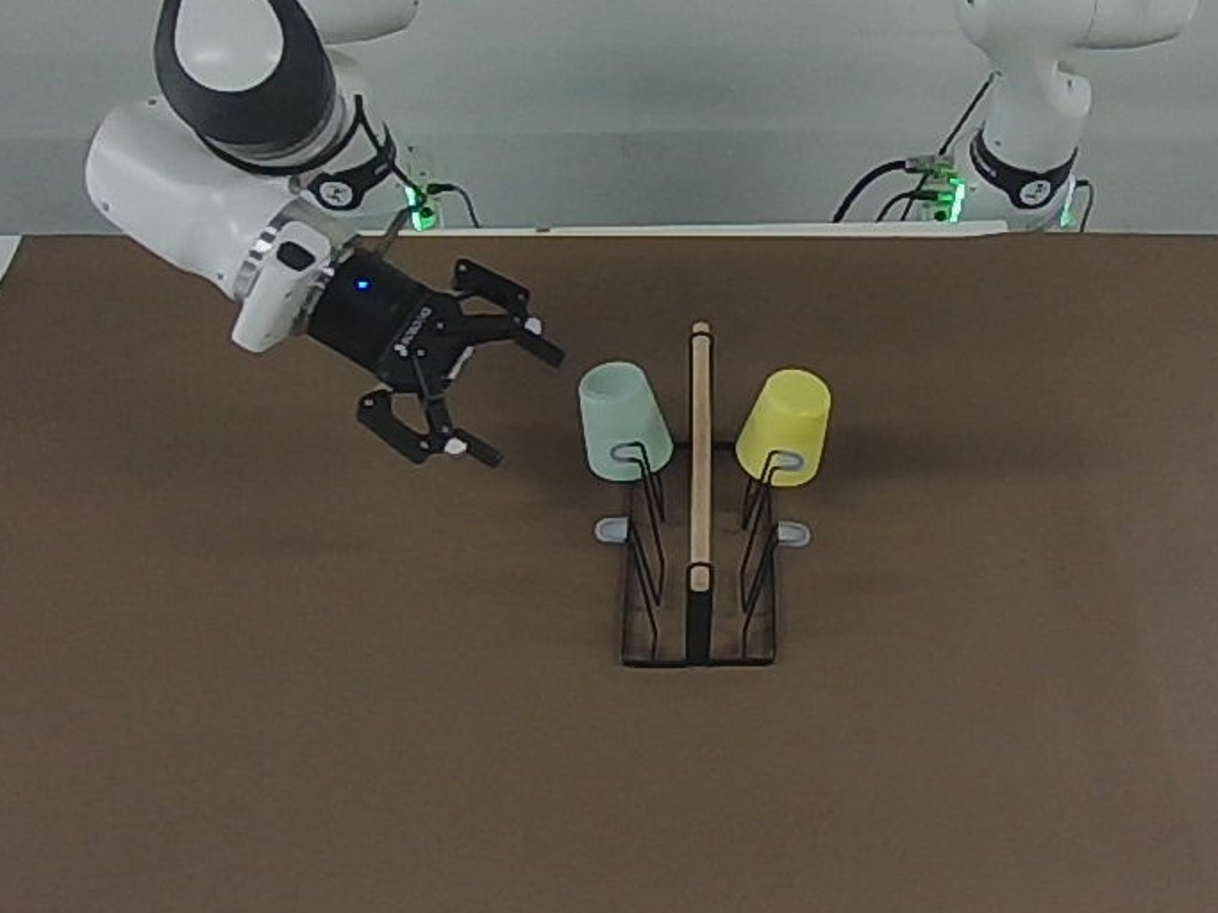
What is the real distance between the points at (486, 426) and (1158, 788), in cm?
68.1
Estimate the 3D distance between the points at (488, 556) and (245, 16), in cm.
50.3
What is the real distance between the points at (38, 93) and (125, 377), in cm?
95.5
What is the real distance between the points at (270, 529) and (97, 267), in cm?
42.5
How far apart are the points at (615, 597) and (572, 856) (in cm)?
22.5
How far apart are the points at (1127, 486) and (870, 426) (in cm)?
25.1
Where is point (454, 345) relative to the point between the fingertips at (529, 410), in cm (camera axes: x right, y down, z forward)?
-5.1, -4.6, -2.1
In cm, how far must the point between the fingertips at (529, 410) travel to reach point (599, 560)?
23.0
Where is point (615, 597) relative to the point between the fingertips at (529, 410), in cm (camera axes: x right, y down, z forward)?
5.2, 16.1, 16.5
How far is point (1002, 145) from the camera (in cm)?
128.4
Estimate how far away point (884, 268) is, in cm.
122.2
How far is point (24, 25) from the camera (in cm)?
167.9
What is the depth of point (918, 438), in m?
1.087
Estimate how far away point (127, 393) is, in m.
1.101
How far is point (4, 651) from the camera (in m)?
0.936
